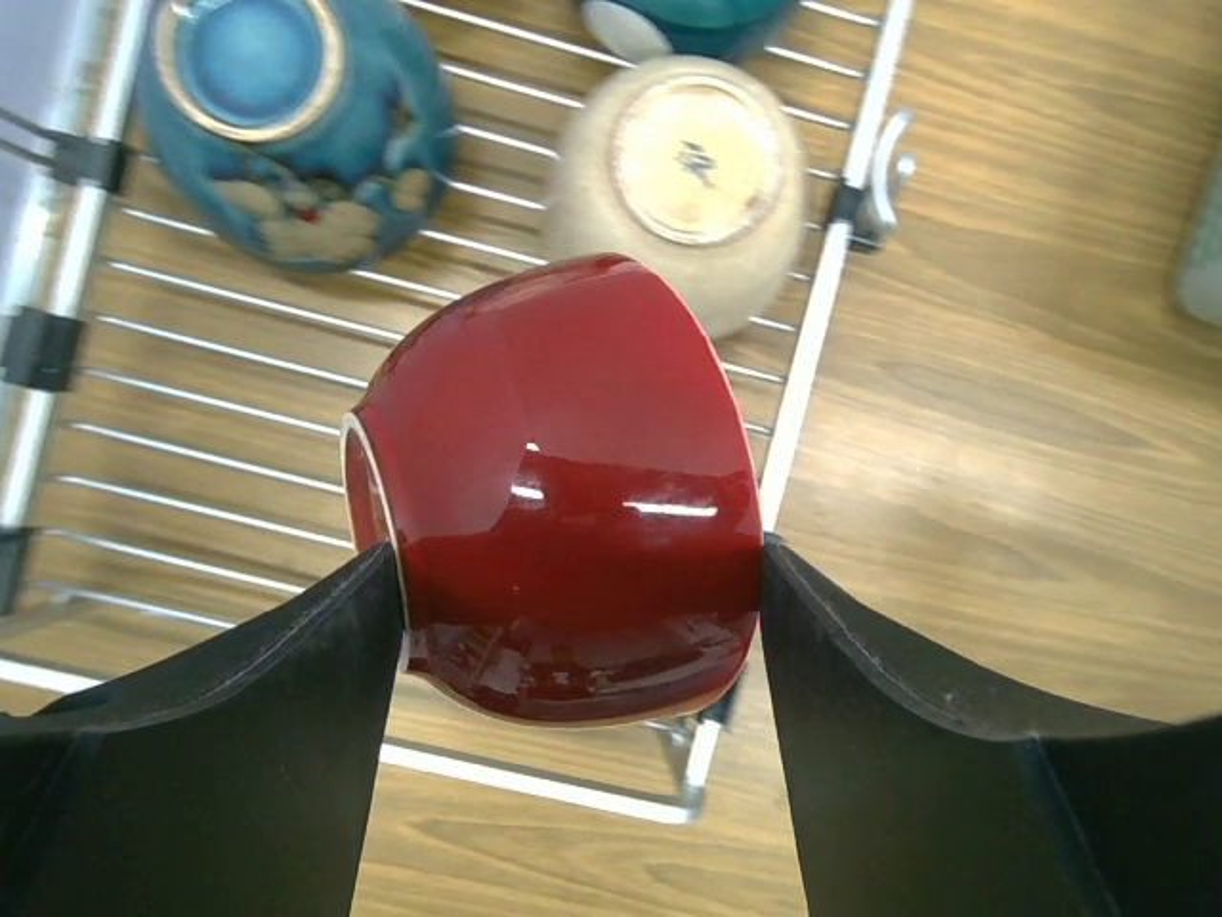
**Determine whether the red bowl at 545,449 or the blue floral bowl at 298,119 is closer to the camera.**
The red bowl

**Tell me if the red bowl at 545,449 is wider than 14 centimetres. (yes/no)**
No

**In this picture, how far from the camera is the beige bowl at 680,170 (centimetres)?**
26.9 centimetres

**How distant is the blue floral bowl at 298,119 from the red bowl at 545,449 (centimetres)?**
19.3 centimetres

